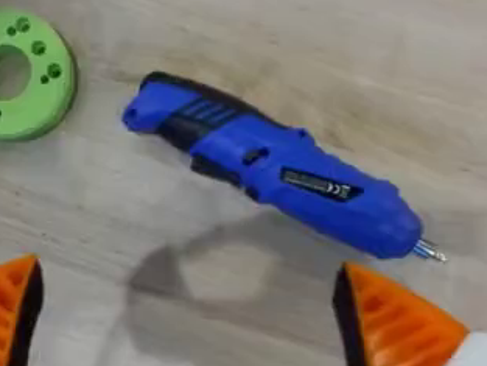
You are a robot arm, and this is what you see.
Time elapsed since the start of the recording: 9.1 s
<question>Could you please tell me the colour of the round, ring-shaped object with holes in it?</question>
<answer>Bright green</answer>
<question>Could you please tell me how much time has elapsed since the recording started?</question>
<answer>9.1 seconds have elapsed since the recording started.</answer>
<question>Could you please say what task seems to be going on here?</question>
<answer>Apparently reaching to pick up a tool</answer>
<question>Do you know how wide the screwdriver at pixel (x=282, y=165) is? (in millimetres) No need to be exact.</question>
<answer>51 mm</answer>
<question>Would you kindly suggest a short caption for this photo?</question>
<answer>Blue power screwdriver below a robotic gripper</answer>
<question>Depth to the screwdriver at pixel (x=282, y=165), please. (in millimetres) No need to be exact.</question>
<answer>352 mm</answer>
